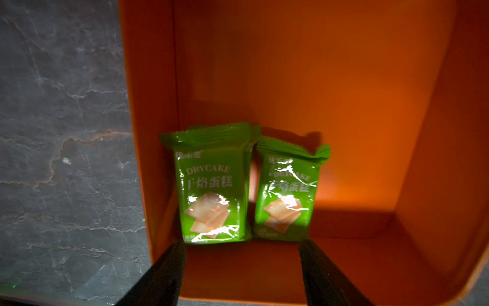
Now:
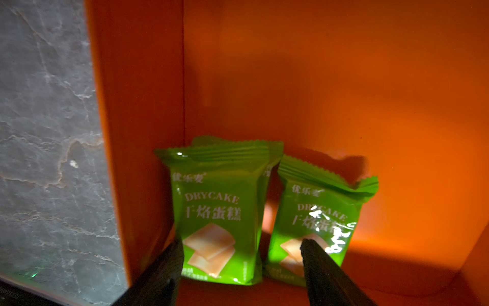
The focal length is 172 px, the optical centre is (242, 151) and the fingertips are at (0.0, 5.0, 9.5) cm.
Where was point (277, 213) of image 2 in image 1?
[259, 182]
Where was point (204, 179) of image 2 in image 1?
[201, 155]
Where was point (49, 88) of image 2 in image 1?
[41, 90]
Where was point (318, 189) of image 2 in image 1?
[288, 158]
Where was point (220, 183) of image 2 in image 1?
[214, 157]
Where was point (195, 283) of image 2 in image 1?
[197, 248]
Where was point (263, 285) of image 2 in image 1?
[252, 242]
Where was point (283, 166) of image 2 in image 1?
[260, 144]
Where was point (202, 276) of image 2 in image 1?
[203, 239]
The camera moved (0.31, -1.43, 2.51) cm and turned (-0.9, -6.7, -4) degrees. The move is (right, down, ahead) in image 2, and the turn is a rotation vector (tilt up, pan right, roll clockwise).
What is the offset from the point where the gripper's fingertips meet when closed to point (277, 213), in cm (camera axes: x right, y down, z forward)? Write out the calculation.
In image 1: (259, 182)
Lens distortion: small
With the camera's turn undone = (259, 182) rotated by (0.9, 6.7, 4) degrees = (277, 182)
Parallax in y = 182 - 213 = -31 px
Pixels from centre = 182 - 151 = 31 px
Depth = (focal length * move down - pixels from centre * move ahead) / parallax = (172 * (-1.43) - 31 * 2.51) / (-31) = (-245.96 - 77.81) / (-31) = -323.77 / (-31) = 10.4 cm
Right of the camera ~ 2.1 cm
Down from the camera ~ 3.5 cm
From the fingertips = (right, down, depth) - fingertips = (2.1, 3.5, 10.4) - (0.0, 5.0, 9.5) = (2.1, -1.5, 0.9) cm
Is that point where the fingertips would close? no
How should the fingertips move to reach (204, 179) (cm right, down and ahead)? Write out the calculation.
In image 1: (201, 155)
Lens distortion: small
With the camera's turn undone = (201, 155) rotated by (0.9, 6.7, 4) degrees = (222, 150)
Parallax in y = 150 - 179 = -29 px
Pixels from centre = 150 - 151 = -1 px
Depth = (focal length * move down - pixels from centre * move ahead) / parallax = (172 * (-1.43) - (-1) * 2.51) / (-29) = (-245.96 - (-2.51)) / (-29) = -243.45 / (-29) = 8.4 cm
Right of the camera = (x - centre x) * depth / focal length = (204 - 242) * 8.4 / 172 = -1.9 cm
Down from the camera = (y - centre y) * depth / focal length = (179 - 151) * 8.4 / 172 = 1.4 cm
From the fingertips = (right, down, depth) - fingertips = (-1.9, 1.4, 8.4) - (0.0, 5.0, 9.5) = (-1.9, -3.6, -1.1) cm
Is that point where the fingertips would close? no
